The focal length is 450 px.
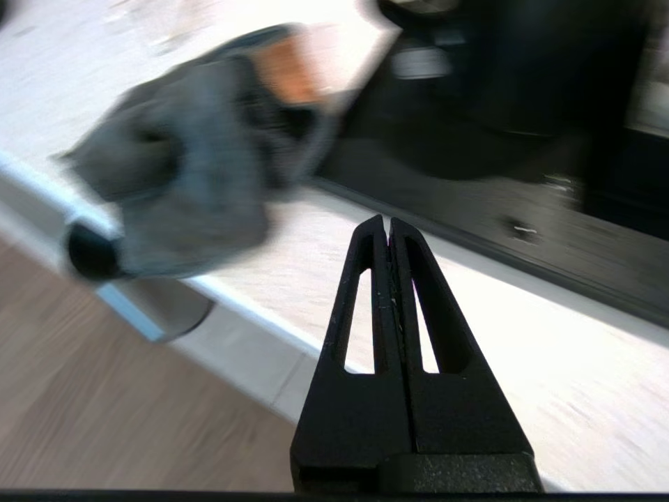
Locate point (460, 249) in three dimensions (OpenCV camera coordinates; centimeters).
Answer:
(8.3, -0.1, 29.5)

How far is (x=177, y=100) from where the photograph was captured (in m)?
0.291

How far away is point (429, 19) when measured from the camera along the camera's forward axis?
0.290 metres

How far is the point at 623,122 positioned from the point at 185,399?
1.030 metres

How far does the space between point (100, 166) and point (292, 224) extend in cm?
12.1

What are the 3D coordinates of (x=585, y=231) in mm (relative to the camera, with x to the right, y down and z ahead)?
(162, -13, 286)

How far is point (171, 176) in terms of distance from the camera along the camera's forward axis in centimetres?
31.1

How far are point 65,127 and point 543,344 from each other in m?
0.373

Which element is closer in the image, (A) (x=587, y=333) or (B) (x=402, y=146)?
(A) (x=587, y=333)

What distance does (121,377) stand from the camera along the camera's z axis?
107.8 cm

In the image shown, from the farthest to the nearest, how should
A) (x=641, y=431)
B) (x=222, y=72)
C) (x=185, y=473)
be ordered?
1. (x=185, y=473)
2. (x=222, y=72)
3. (x=641, y=431)

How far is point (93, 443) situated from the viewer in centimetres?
101.1

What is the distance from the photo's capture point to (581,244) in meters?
0.283

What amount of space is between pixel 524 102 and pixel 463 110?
43mm

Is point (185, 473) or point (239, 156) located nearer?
point (239, 156)

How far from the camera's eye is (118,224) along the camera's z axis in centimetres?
30.3

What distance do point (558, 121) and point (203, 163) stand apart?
0.778ft

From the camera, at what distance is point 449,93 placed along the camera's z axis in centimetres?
31.9

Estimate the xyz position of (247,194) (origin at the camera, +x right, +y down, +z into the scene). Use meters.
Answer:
(-0.055, -0.036, 0.292)

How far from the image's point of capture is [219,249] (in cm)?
29.3

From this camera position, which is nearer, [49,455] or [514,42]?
[514,42]

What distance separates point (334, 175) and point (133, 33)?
0.237 m

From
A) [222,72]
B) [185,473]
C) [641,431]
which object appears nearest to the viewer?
[641,431]
